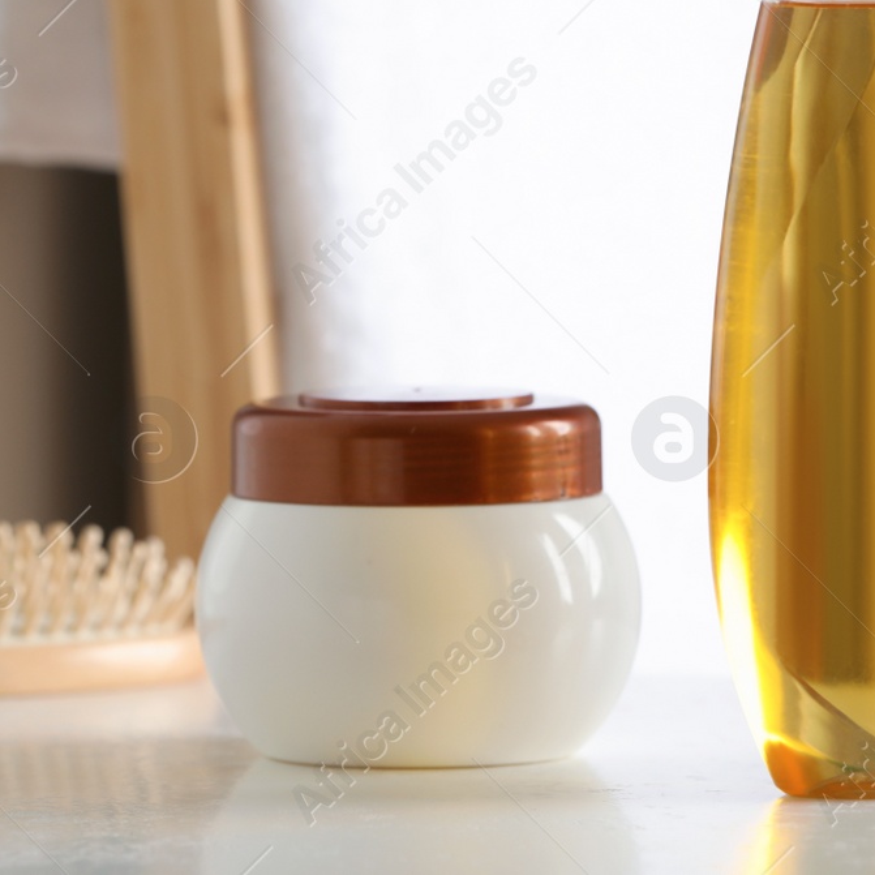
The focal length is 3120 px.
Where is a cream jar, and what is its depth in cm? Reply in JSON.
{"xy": [420, 582], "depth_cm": 63.8}
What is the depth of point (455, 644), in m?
0.640
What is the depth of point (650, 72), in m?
0.907
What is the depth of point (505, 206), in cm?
89.1
